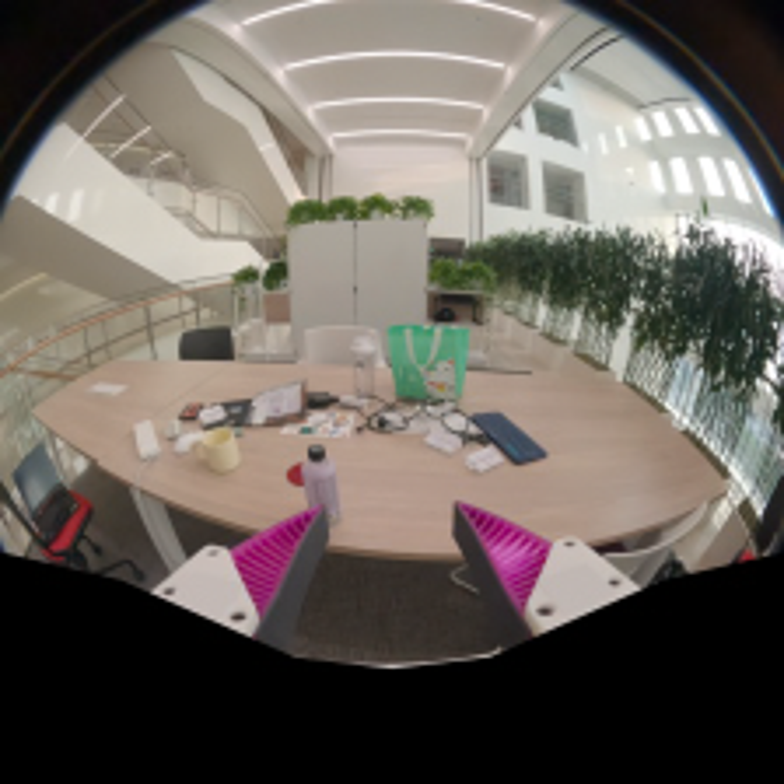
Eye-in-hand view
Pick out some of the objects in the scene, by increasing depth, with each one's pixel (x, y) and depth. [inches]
- white bottle: [320, 474]; 20.3 in
- yellow mug: [218, 449]; 25.7 in
- red coaster: [295, 477]; 27.4 in
- dark blue keyboard: [505, 435]; 34.6 in
- black cable: [372, 421]; 37.6 in
- white bottle: [362, 348]; 41.0 in
- green tote bag: [428, 362]; 41.8 in
- green potted plant: [306, 211]; 115.3 in
- green potted plant: [414, 208]; 116.0 in
- green potted plant: [376, 208]; 116.6 in
- green potted plant: [344, 208]; 116.9 in
- white cabinet: [372, 274]; 125.5 in
- green potted plant: [246, 278]; 126.9 in
- green potted plant: [446, 274]; 127.6 in
- green potted plant: [274, 274]; 129.6 in
- green potted plant: [526, 253]; 154.3 in

